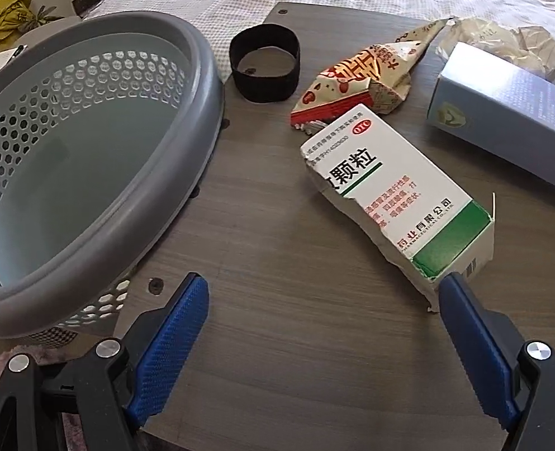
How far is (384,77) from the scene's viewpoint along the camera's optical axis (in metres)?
0.18

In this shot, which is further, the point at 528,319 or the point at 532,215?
the point at 532,215

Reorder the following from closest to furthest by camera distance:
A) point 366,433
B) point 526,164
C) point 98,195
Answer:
1. point 366,433
2. point 526,164
3. point 98,195

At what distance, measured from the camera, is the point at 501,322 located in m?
0.08

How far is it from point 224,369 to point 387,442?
7.0cm

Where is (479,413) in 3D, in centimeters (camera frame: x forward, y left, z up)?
(10.7, -7.8, -8.0)

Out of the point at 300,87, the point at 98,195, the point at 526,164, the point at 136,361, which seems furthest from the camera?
the point at 98,195

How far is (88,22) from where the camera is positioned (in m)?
0.24

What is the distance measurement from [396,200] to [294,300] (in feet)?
0.19

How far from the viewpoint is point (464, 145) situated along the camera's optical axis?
0.544 feet

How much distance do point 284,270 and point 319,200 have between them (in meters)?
0.04

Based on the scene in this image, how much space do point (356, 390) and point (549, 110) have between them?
15.3 cm

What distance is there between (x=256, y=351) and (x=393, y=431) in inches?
2.48

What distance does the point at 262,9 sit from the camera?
1.405ft

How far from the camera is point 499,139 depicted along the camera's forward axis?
0.451 ft

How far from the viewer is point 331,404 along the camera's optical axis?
11.9 centimetres

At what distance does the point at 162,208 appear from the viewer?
149 millimetres

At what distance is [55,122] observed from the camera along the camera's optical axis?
0.967 feet

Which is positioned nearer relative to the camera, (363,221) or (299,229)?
(363,221)

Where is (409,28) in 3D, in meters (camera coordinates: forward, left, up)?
(0.222, -0.100, 0.153)

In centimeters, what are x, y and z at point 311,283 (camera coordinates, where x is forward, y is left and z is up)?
(14.3, -1.4, -2.4)

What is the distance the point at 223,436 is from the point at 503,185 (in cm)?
17.9

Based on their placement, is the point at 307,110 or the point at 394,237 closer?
the point at 394,237
